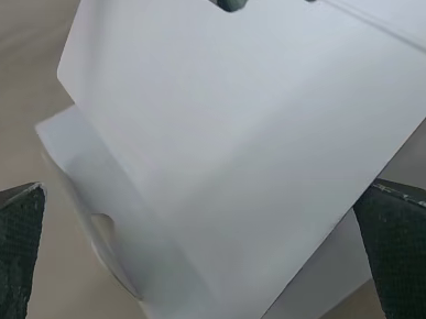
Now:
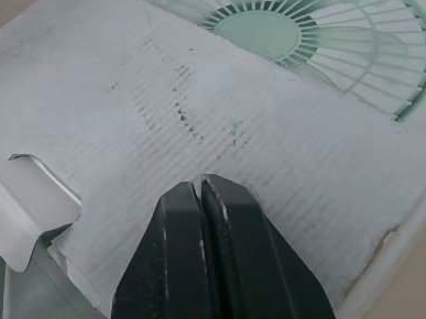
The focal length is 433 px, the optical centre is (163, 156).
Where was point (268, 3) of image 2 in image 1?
out of view
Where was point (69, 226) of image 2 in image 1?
out of view
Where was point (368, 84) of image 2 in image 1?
out of view
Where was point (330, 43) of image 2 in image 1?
out of view
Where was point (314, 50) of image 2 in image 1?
out of view
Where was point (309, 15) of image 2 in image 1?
out of view
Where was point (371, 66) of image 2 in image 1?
out of view
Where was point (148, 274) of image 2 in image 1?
on the gripper
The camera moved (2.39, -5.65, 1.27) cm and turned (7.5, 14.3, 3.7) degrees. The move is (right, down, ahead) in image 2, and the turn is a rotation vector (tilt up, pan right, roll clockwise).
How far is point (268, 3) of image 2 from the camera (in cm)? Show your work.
Same point in image 1: out of view, so can't triangulate
Depth by eye ~ 16.1 cm
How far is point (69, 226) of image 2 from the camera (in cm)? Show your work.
Same point in image 1: out of view, so can't triangulate
Depth by eye ~ 10.4 cm
